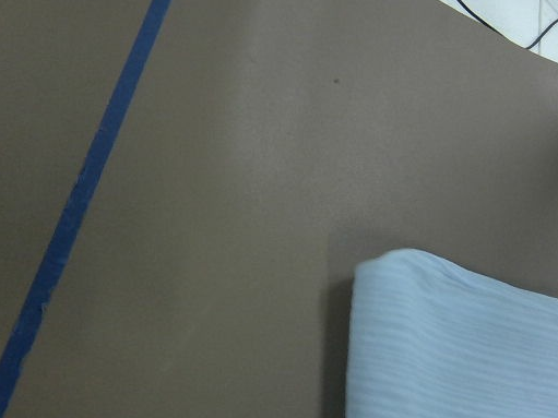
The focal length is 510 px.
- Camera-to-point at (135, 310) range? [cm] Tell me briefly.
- About 24.8cm from the camera.
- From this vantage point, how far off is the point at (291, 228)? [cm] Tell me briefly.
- That's 29.5cm.
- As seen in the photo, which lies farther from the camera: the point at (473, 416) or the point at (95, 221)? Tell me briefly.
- The point at (473, 416), by depth.
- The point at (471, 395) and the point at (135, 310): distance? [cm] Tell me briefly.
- Best guess: 20.6cm.
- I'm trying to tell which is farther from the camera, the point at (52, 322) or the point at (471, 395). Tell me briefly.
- That would be the point at (471, 395).
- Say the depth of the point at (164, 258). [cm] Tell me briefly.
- Roughly 26.1cm.
